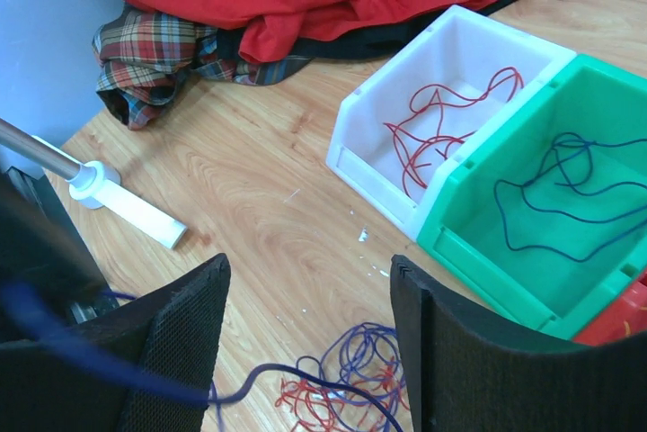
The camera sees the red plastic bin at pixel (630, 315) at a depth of 0.21 m.
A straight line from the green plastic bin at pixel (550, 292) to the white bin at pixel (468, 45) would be 0.23 m long.
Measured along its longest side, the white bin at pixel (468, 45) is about 0.18 m.
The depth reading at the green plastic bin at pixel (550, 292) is 0.29 m.
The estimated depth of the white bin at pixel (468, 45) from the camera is 0.36 m.
